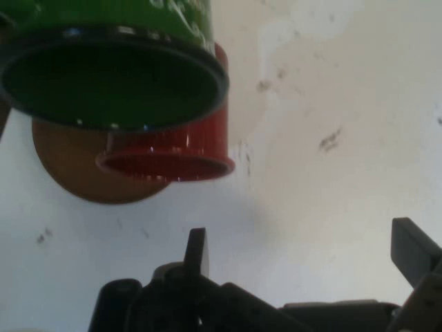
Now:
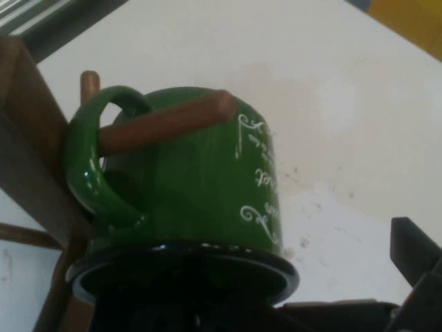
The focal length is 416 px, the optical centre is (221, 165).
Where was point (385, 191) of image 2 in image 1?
[372, 18]
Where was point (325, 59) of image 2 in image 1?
out of view
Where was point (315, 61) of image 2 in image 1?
out of view
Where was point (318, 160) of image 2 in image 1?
out of view
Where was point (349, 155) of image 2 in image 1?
out of view
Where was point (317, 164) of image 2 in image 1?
out of view
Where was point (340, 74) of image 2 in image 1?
out of view
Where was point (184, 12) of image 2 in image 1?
out of view
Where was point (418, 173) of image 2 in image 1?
out of view
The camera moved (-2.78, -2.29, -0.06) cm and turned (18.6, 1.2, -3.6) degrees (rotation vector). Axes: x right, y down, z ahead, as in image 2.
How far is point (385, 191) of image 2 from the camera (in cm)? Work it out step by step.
In image 1: (372, 18)
Lens distortion: small
With the camera's turn undone = (372, 18) rotated by (-18.6, -1.2, 3.6) degrees = (359, 168)
Parallax in x = 359 - 385 = -26 px
Pixels from centre = 359 - 221 = 138 px
Depth = (focal length · move right - pixels from centre · move ahead) / parallax = (416 · (-2.78) - 138 · (-0.06)) / (-26) = (-1156.48 - (-8.28)) / (-26) = -1148.2 / (-26) = 44.2 cm
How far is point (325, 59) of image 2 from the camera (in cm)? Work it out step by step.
In image 1: out of view, so can't triangulate
Estimated depth ≈ 50.6 cm
